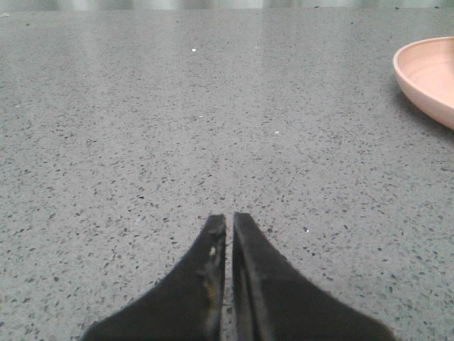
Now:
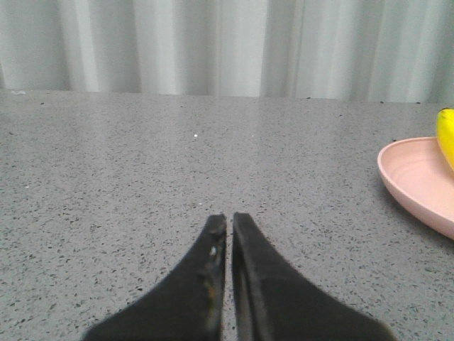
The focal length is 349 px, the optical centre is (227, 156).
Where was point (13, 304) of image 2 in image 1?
[10, 215]
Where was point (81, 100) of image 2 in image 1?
[68, 19]
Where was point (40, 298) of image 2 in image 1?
[38, 209]
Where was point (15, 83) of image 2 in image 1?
out of view
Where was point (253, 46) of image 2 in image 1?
out of view
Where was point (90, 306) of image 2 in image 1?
[91, 214]
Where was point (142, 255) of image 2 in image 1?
[142, 166]
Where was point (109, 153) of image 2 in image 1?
[102, 71]
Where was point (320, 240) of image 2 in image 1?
[329, 145]
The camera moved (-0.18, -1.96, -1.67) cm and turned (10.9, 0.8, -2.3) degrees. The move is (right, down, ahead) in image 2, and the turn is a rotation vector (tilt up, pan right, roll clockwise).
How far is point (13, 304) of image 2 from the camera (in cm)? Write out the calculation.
In image 1: (10, 215)
Lens distortion: small
Without the rotation = (10, 215) rotated by (-10.9, -0.8, 2.3) degrees = (-12, 278)
Parallax in y = 278 − 304 = -26 px
Pixels from centre = 278 − 156 = 122 px
Depth = (focal length × move down − pixels from centre × move ahead) / parallax = (349 × (-1.96) − 122 × (-1.67)) / (-26) = (-684.04 − (-203.74)) / (-26) = -480.3 / (-26) = 18.5 cm
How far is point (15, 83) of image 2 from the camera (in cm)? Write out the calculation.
In image 1: out of view, so can't triangulate
Depth by eye ≈ 61.8 cm
